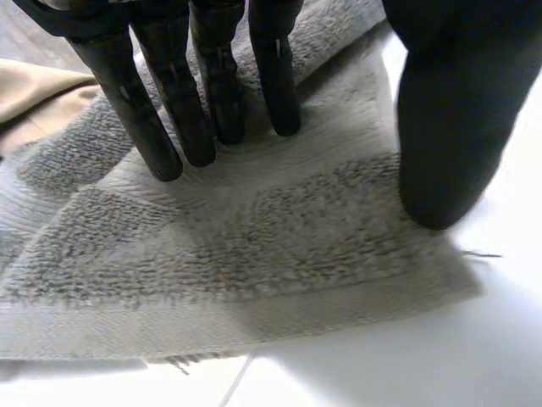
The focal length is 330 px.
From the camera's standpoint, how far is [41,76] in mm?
241

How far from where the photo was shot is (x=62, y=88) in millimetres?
246

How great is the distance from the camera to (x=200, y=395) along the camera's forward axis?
115mm

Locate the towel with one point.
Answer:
(255,246)

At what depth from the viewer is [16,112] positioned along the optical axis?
0.785 ft

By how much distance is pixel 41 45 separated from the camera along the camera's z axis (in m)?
0.569
